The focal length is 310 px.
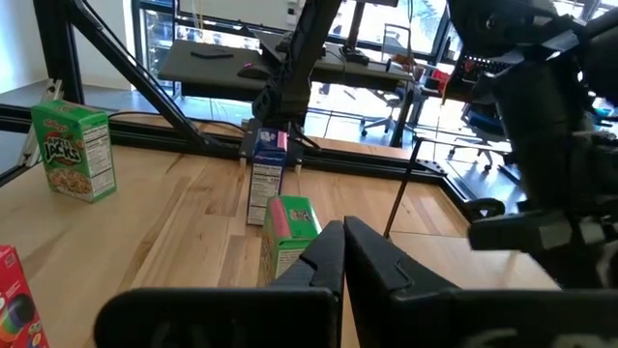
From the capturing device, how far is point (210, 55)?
1.10m

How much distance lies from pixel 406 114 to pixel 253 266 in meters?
2.55

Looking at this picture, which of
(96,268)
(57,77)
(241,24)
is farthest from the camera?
(241,24)

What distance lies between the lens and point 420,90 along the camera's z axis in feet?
7.60

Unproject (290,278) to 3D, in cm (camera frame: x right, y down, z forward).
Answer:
(-0.4, 2.1, 6.3)

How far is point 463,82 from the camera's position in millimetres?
2112

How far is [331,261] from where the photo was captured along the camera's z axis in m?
0.07

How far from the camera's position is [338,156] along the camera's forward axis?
681 millimetres

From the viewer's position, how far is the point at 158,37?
3374mm

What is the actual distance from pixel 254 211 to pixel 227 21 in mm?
3228

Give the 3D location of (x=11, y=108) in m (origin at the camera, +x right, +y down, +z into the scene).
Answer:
(-0.547, -0.120, 0.580)

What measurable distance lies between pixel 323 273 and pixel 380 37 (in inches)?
148.63

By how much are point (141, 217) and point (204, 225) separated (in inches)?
3.28

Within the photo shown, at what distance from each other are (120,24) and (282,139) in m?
3.53

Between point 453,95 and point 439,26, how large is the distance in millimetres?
1676

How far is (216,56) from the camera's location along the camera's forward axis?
110.4 cm

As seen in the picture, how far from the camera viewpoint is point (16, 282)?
0.21 metres

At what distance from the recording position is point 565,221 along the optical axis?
19.9 centimetres

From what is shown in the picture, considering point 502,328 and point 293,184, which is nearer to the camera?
point 502,328

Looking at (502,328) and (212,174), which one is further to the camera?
(212,174)

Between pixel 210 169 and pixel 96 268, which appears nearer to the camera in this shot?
pixel 96 268

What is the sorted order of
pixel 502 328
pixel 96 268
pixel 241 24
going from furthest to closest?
pixel 241 24, pixel 96 268, pixel 502 328

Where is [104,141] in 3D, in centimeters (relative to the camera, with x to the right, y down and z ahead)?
(-27.2, -4.3, 41.9)
